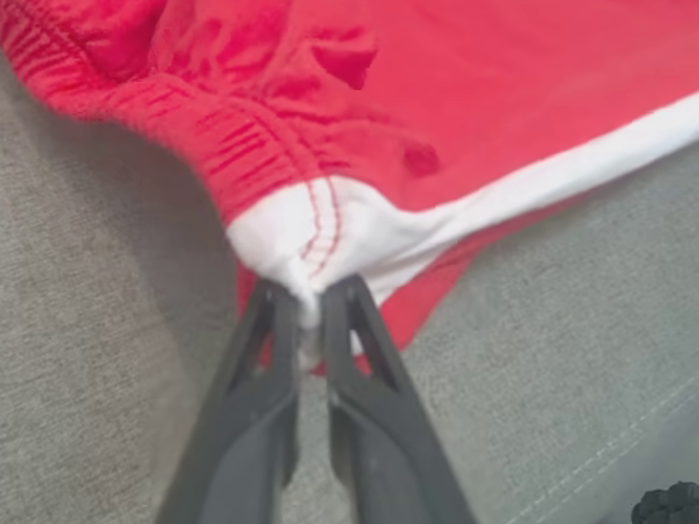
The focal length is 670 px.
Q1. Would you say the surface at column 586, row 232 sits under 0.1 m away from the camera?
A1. no

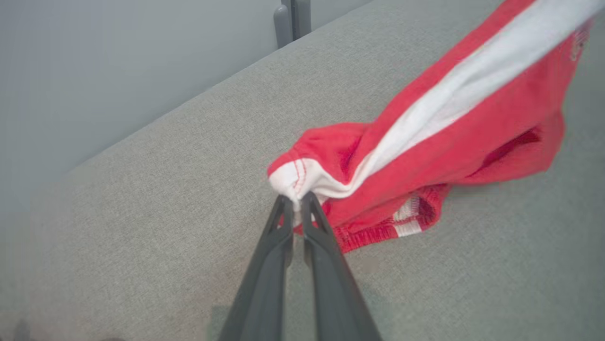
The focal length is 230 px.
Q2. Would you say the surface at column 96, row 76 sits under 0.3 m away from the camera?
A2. no

